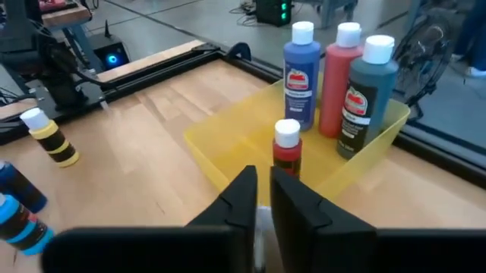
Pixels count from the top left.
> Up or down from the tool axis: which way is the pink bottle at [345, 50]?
up
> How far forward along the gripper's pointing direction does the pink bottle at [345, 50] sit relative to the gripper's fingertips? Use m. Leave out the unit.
0.227
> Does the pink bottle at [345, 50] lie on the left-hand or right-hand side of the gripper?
right
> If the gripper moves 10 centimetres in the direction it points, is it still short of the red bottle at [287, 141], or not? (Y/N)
Y.
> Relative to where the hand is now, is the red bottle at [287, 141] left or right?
right
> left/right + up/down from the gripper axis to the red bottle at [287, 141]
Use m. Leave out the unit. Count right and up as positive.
[0.038, -0.046]
